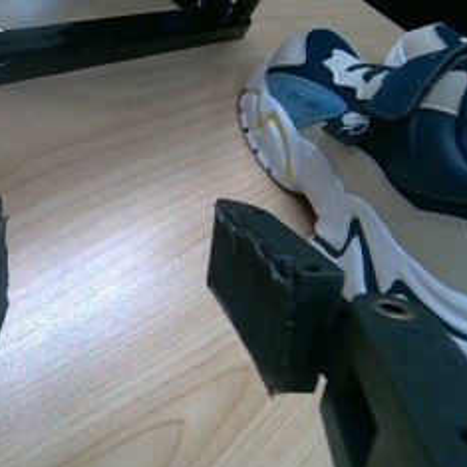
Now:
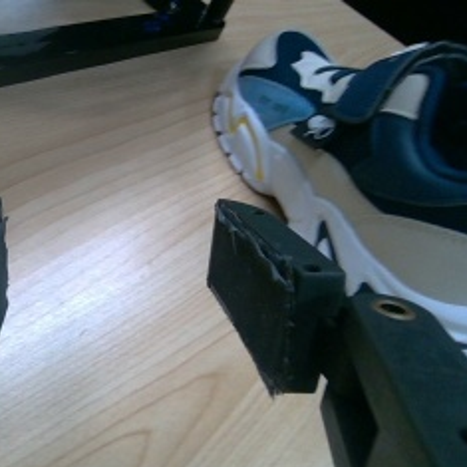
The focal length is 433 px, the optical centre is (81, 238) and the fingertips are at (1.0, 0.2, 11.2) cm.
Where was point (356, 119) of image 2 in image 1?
[393, 116]
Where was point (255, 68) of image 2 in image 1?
[285, 65]
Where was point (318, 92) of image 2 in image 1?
[352, 88]
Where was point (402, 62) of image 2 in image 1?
[442, 58]
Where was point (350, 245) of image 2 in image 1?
[384, 242]
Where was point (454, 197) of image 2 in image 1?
out of view
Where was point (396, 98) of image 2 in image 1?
[436, 94]
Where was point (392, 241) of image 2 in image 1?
[429, 238]
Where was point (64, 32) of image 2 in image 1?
[92, 26]
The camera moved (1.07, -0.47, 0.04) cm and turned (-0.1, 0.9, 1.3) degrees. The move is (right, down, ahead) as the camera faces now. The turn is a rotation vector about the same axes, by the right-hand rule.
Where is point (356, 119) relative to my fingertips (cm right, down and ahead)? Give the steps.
In image 1: (393, 116)
Lens distortion: small
With the camera's turn undone = (393, 116) rotated by (0.1, -0.9, -1.3) degrees = (380, 110)
Disparity in x = 380 - 356 = 24 px
Pixels from centre = 380 - 81 = 299 px
Depth = (focal length × move right - pixels from centre × move ahead) / disparity = (433 × 1.07 - 299 × 0.04) / 24 = (463.31 - 11.96) / 24 = 451.35 / 24 = 18.8 cm
Right of the camera ≈ 12.1 cm
Down from the camera ≈ -5.2 cm
From the fingertips = (right, down, depth) - fingertips = (12.1, -5.2, 18.8) - (1.0, 0.2, 11.2) = (11.1, -5.4, 7.6) cm
Between the fingers? no
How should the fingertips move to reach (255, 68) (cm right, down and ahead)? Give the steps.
In image 1: (285, 65)
Lens distortion: small
With the camera's turn undone = (285, 65) rotated by (0.1, -0.9, -1.3) degrees = (273, 61)
Disparity in x = 273 - 255 = 18 px
Pixels from centre = 273 - 81 = 192 px
Depth = (focal length × move right - pixels from centre × move ahead) / disparity = (433 × 1.07 - 192 × 0.04) / 18 = (463.31 - 7.68) / 18 = 455.63 / 18 = 25.3 cm
Right of the camera = (x - centre x) × depth / focal length = (255 - 81) × 25.3 / 433 = 10.2 cm
Down from the camera = (y - centre y) × depth / focal length = (68 - 238) × 25.3 / 433 = -9.9 cm
From the fingertips = (right, down, depth) - fingertips = (10.2, -9.9, 25.3) - (1.0, 0.2, 11.2) = (9.2, -10.1, 14.1) cm
Between the fingers? no
